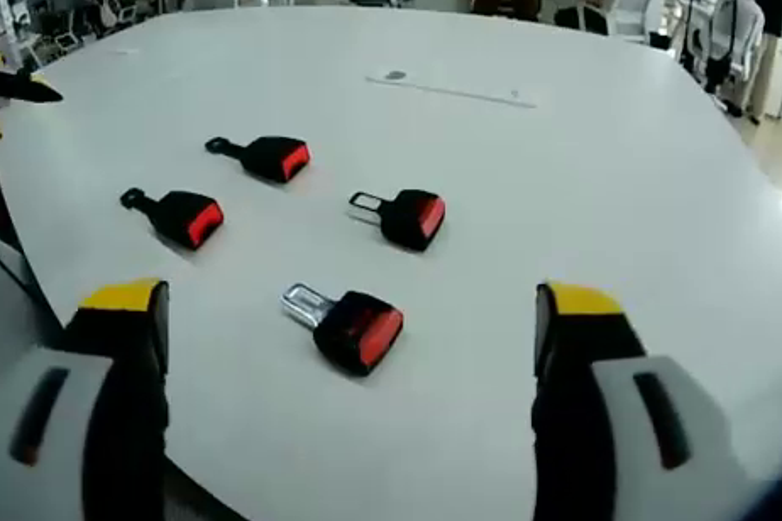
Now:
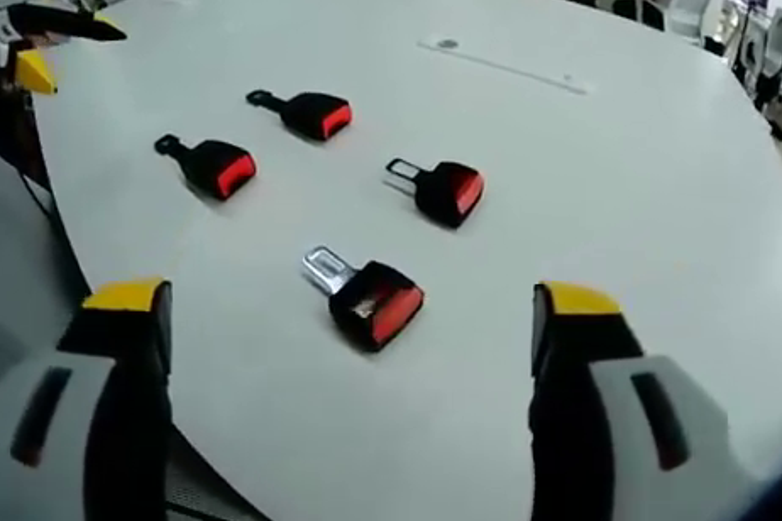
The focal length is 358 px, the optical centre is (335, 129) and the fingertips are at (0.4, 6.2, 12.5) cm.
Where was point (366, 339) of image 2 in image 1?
[354, 364]
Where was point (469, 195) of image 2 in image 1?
[432, 218]
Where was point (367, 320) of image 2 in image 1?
[352, 346]
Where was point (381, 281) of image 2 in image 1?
[361, 309]
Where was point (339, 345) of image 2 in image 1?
[327, 373]
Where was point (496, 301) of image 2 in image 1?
[475, 315]
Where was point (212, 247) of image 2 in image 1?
[189, 295]
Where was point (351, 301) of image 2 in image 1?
[334, 331]
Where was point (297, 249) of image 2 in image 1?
[274, 289]
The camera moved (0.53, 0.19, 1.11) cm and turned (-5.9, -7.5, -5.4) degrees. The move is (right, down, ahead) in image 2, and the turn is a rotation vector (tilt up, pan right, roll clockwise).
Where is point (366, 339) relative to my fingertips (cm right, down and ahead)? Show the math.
Match in image 1: (354, 364)
Lens distortion: too large to triangulate
Depth by eye ≈ 19.3 cm
Right of the camera ≈ 1.9 cm
Down from the camera ≈ 13.0 cm
From the fingertips = (right, down, depth) − fingertips = (1.9, 13.0, 19.3) − (0.4, 6.2, 12.5) = (1.5, 6.8, 6.8) cm
Is that point where the fingertips would close? no
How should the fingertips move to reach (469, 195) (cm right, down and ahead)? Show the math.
Match in image 1: (432, 218)
Lens distortion: small
Without the rotation = (432, 218) rotated by (5.9, 7.5, 5.4) degrees = (474, 194)
Shift in x = 474 − 469 = 5 px, too small to triangulate
Depth by eye ≈ 27.2 cm
Right of the camera ≈ 10.8 cm
Down from the camera ≈ 5.3 cm
From the fingertips = (right, down, depth) − fingertips = (10.8, 5.3, 27.2) − (0.4, 6.2, 12.5) = (10.4, -0.9, 14.7) cm
Is that point where the fingertips would close? no
